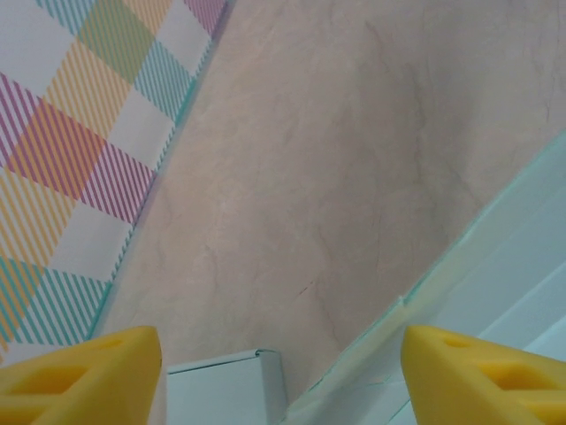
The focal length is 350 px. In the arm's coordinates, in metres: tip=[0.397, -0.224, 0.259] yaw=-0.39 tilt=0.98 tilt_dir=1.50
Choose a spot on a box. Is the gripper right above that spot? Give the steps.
Box: at (234, 389)
Going straight down, the gripper lands at: (404, 368)
Gap right in the image ≈ -0.137 m
Gap up in the image ≈ -0.015 m
Image right, in the arm's axes = (cos(yaw), sin(yaw)) = (cos(-0.39), sin(-0.39)) = (0.925, -0.380)
Image up, in the arm's axes = (-sin(yaw), cos(yaw)) = (0.380, 0.925)
Move = gap right × image right + gap up × image up = -0.137 × (0.925, -0.380) + (-0.015) × (0.380, 0.925) = (-0.132, 0.038) m
Target = tip + move = (0.397, -0.224) + (-0.132, 0.038) = (0.265, -0.186) m
Distance to move = √((-0.132)² + 0.038²) = 0.137 m
Lined up (within 0.02 m)? 0.137 ≥ 0.02, so no
